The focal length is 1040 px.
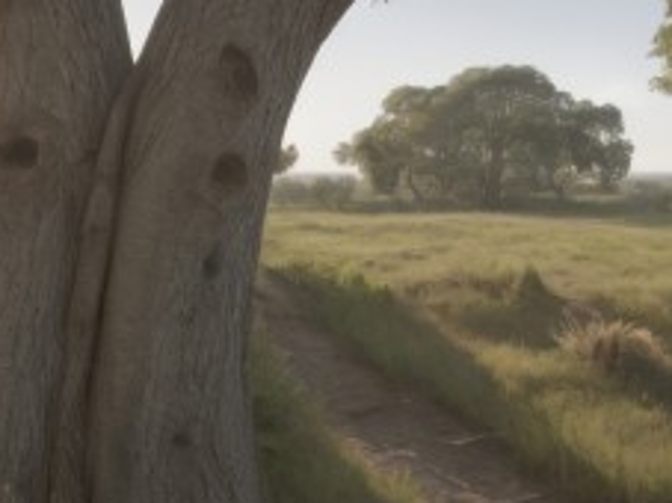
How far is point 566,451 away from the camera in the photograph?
381 inches

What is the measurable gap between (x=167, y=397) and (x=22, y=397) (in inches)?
27.2

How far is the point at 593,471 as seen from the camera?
927cm

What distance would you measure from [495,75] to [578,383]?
6237cm

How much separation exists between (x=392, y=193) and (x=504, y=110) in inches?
378

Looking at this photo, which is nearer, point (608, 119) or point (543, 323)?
point (543, 323)

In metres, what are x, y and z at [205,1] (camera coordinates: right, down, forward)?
(-0.63, -1.24, 5.28)

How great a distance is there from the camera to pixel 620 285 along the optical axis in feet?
63.6

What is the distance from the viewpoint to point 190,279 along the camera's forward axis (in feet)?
17.1

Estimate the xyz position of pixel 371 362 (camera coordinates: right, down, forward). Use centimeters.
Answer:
(49, 146, 1359)

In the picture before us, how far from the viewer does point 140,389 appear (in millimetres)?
5199

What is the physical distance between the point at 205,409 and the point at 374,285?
1215cm

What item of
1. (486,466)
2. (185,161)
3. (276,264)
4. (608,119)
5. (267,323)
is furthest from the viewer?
(608,119)

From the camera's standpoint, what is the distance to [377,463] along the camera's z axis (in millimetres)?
10118

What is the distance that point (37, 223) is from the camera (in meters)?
5.32

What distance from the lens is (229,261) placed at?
211 inches

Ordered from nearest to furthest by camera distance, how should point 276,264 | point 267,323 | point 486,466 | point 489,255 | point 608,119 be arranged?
point 486,466
point 267,323
point 276,264
point 489,255
point 608,119

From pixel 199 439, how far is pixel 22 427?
2.79 ft

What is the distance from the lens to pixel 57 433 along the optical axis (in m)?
5.30

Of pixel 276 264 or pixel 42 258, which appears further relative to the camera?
pixel 276 264

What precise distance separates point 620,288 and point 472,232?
54.9 feet

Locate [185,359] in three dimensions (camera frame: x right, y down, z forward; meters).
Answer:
(-0.74, 0.54, 5.27)

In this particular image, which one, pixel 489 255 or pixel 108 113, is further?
pixel 489 255
